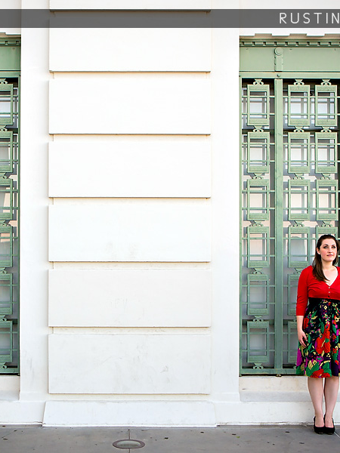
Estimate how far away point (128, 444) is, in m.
4.801
